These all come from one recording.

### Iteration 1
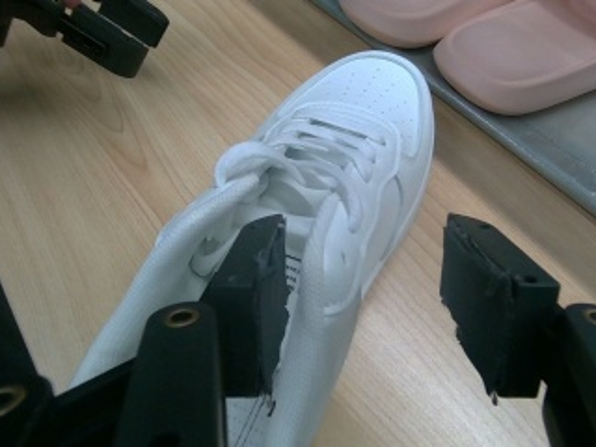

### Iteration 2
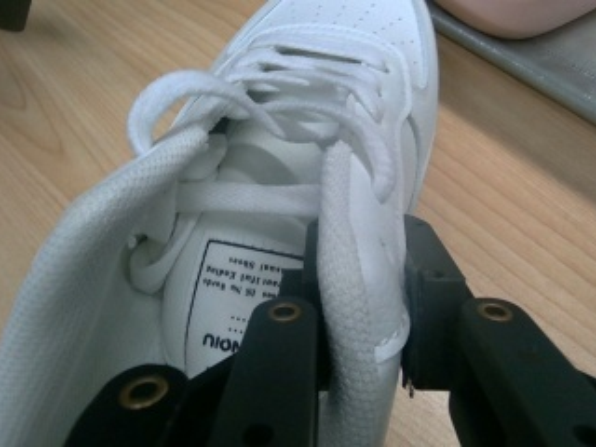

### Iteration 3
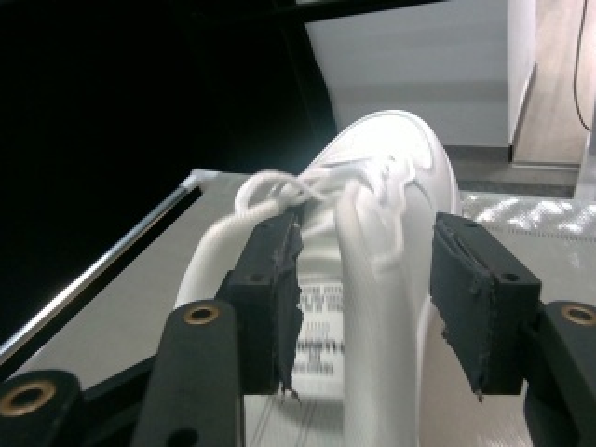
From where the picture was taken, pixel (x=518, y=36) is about 55.9 inches away.
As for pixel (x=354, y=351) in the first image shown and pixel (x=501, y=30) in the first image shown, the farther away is pixel (x=501, y=30) in the first image shown.
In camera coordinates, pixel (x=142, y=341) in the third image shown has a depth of 10.3 inches.
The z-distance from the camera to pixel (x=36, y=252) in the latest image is 37.9 inches.
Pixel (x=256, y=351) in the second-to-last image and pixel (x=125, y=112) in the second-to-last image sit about 7.5 inches from each other.
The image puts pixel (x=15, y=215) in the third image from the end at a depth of 10.2 inches.
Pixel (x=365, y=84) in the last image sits 63.5 inches from the camera.
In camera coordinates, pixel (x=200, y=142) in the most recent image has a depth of 52.1 inches.
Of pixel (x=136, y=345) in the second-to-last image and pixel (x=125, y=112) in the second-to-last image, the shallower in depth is pixel (x=136, y=345) in the second-to-last image.
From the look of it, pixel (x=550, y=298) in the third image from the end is 2.7 inches from the camera.
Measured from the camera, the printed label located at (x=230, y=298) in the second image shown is 4.3 inches away.
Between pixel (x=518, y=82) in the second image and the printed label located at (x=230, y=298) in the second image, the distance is 7.9 inches.
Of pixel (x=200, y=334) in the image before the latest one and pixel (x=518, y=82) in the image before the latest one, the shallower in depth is pixel (x=200, y=334) in the image before the latest one.
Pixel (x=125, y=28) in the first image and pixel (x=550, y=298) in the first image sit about 12.1 inches from each other.
